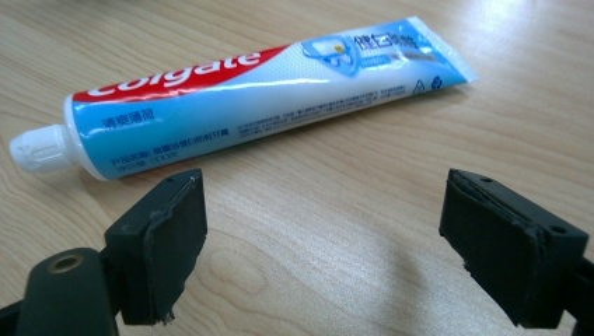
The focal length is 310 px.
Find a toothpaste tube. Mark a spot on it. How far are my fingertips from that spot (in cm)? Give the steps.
Where the fingertips would meet: at (320, 185), depth ≈ 11.2 cm
Toothpaste tube: at (149, 122), depth ≈ 11.7 cm
Forward = object depth − fingertip depth = 11.7 − 11.2 = 0.5 cm
Right of the fingertips ≈ -6.6 cm
Down from the fingertips ≈ -2.4 cm
Distance = √(forward² + right² + down²) = √(0.5² + (-6.6)² + (-2.4)²) = 7.0 cm
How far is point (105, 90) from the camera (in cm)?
11.9
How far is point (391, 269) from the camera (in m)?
0.117
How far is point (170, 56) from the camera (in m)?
0.185
